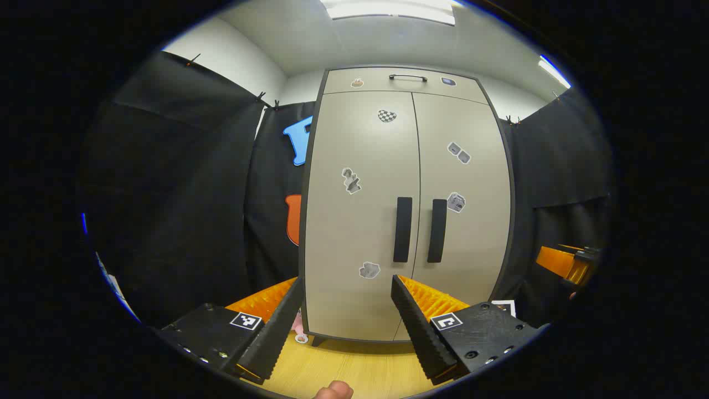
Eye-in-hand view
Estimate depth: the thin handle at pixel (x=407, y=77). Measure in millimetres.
366 mm.
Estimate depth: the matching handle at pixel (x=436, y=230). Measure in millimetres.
299 mm.
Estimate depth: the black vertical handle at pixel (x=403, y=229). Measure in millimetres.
312 mm.
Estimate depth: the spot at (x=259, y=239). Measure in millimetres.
781 mm.
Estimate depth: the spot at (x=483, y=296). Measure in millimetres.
294 mm.
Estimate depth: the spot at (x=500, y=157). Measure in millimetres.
304 mm.
